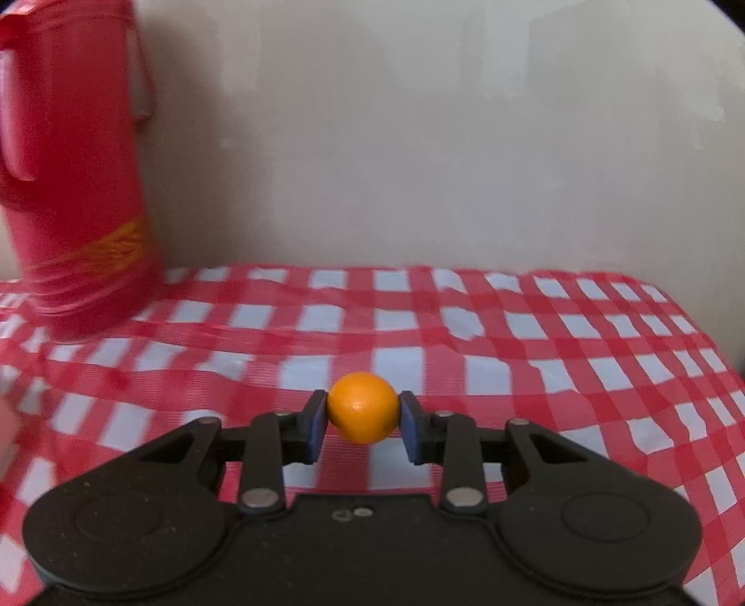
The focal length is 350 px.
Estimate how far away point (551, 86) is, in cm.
23.7
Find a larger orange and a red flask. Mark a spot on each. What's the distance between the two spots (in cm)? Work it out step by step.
Larger orange: pixel (361, 404), depth ≈ 12.0 cm
Red flask: pixel (73, 268), depth ≈ 19.9 cm
Offset across the image ≈ 23.7 cm
Depth offset = 19.9 − 12.0 = 7.9 cm
Distance = √(offset across the image² + depth offset²) = √(23.7² + 7.9²) = 25.0 cm
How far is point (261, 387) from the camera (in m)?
0.201
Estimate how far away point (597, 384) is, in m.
0.202
